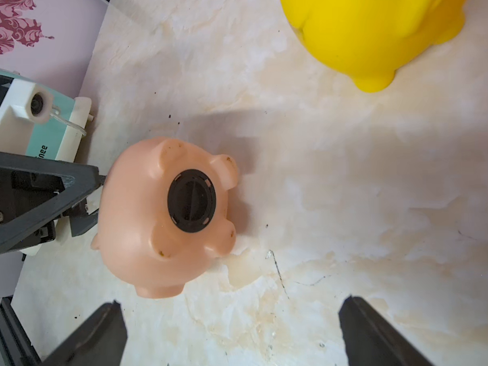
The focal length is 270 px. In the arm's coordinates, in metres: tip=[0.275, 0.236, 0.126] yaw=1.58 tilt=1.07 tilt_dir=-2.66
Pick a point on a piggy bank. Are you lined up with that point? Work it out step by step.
Piggy bank: at (165, 229)
Spot straight below the gripper: (347, 309)
Offset right in the picture ≈ -0.076 m
Offset up in the picture ≈ 0.043 m
Picture right, in the arm's axes = (cos(yaw), sin(yaw)) = (cos(1.58), sin(1.58)) = (-0.009, 1.000)
Picture up, in the arm's axes = (-sin(yaw), cos(yaw)) = (-1.000, -0.009)
Move = offset right · picture right + offset up · picture up = -0.076 · (-0.009, 1.000) + 0.043 · (-1.000, -0.009) = (-0.042, -0.076) m
Goal = tip + move = (0.275, 0.236) + (-0.042, -0.076) = (0.233, 0.160) m
Length of the move = √((-0.042)² + (-0.076)²) = 0.087 m
Lined up (within 0.02 m)? 0.087 ≥ 0.02, so no
